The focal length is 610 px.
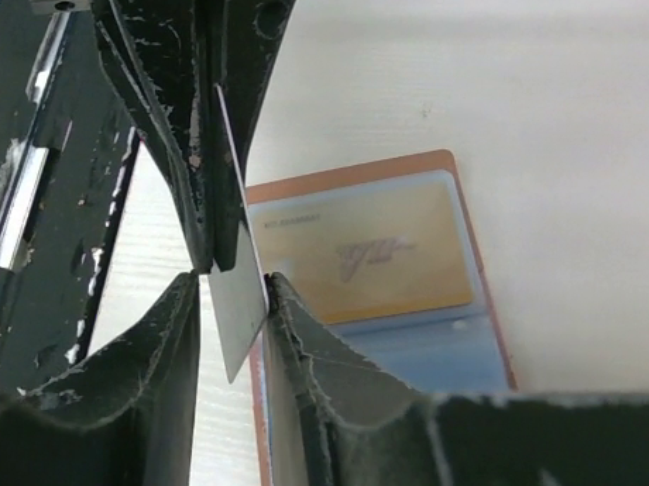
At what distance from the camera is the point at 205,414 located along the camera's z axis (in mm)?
259

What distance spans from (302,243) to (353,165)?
0.047 meters

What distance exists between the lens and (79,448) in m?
0.043

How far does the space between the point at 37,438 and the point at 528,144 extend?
28.3 centimetres

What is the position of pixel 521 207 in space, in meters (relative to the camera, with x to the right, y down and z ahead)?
(0.084, -0.016, 0.281)

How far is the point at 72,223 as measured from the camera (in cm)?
29.6

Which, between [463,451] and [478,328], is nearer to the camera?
[463,451]

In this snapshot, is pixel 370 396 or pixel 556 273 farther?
pixel 556 273

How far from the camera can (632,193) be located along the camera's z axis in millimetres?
279

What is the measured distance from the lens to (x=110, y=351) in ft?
0.301

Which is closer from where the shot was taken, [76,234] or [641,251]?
[641,251]

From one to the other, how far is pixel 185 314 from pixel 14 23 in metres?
0.319

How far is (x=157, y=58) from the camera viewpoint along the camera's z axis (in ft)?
0.437

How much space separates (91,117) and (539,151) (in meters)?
0.227

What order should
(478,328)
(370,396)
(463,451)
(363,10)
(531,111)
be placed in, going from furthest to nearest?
(363,10) > (531,111) > (478,328) > (370,396) > (463,451)

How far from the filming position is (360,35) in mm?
321

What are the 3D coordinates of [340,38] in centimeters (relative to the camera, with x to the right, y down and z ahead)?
(0.8, -10.8, 32.1)

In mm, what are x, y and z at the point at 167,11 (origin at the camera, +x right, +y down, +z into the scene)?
(-34, -50, 126)

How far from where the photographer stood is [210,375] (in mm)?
264

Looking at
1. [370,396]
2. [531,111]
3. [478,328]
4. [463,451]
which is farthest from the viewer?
[531,111]

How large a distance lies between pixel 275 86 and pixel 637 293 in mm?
187

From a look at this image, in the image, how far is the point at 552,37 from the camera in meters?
0.310

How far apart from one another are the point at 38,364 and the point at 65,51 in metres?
0.181
